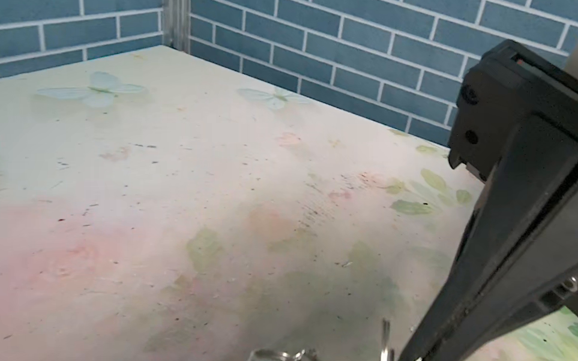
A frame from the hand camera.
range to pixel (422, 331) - 97mm
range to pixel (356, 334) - 310mm
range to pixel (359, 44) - 673mm
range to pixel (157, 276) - 343mm
